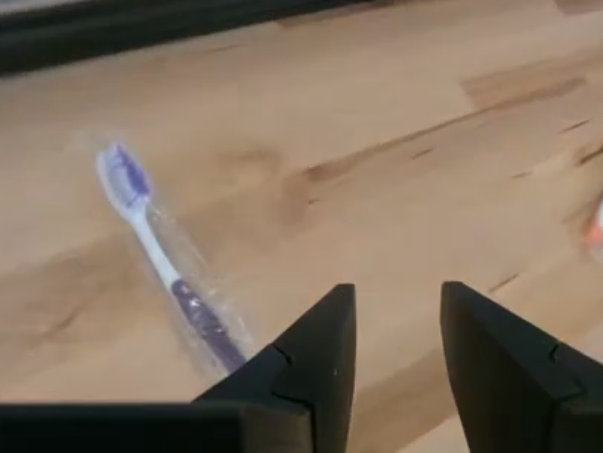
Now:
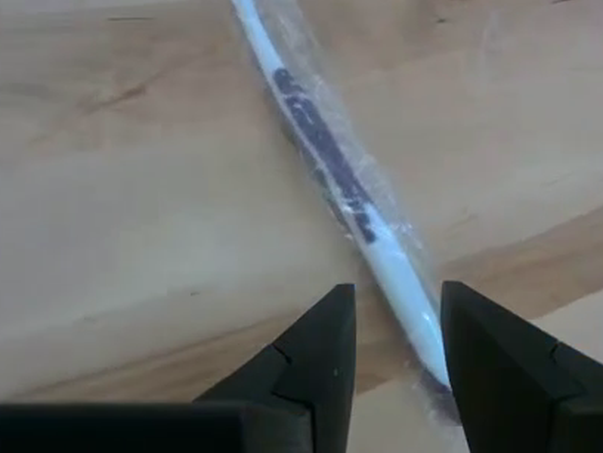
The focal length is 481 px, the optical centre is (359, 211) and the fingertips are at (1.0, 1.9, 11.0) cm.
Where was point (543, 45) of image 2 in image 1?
[405, 197]
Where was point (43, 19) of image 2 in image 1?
out of view
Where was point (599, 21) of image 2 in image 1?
[455, 163]
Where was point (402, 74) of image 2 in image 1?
[282, 254]
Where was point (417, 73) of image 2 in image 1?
[293, 252]
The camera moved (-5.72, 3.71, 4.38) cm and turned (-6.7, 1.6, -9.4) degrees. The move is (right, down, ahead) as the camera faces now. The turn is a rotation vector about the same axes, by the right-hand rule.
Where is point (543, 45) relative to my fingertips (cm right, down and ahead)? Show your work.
Same point in image 1: (405, 197)
Lens distortion: small
With the camera's turn undone = (405, 197) rotated by (6.7, -1.6, 9.4) degrees = (398, 147)
Parallax in x = 398 − 543 = -145 px
Pixels from centre = 398 − 359 = 39 px
Depth = (focal length × move right − pixels from centre × move ahead) / parallax = (481 × (-5.72) − 39 × 4.38) / (-145) = (-2751.32 − 170.82) / (-145) = -2922.14 / (-145) = 20.2 cm
Right of the camera = (x − centre x) × depth / focal length = (543 − 359) × 20.2 / 481 = 7.7 cm
Down from the camera = (y − centre y) × depth / focal length = (45 − 211) × 20.2 / 481 = -7.0 cm
From the fingertips = (right, down, depth) − fingertips = (7.7, -7.0, 20.2) − (1.0, 1.9, 11.0) = (6.7, -8.9, 9.2) cm
Between the fingers? no
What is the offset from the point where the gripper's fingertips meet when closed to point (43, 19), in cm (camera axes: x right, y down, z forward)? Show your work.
Same point in image 1: out of view, so can't triangulate
Depth by eye ≈ 13.6 cm
Right of the camera ≈ -9.1 cm
Down from the camera ≈ -5.5 cm
From the fingertips = (right, down, depth) − fingertips = (-9.1, -5.5, 13.6) − (1.0, 1.9, 11.0) = (-10.1, -7.4, 2.6) cm
Between the fingers? no
